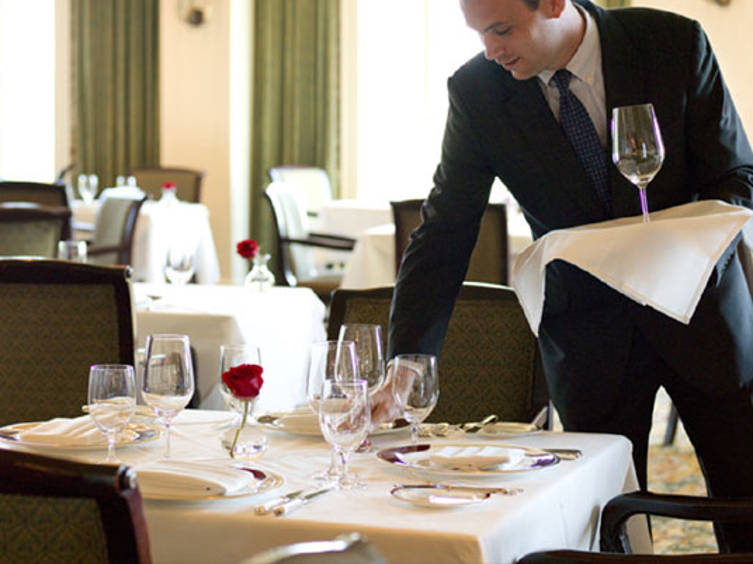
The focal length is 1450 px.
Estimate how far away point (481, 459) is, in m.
2.248
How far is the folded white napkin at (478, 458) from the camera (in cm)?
224.2
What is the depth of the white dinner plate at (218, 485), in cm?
208.4
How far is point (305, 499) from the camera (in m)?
2.010
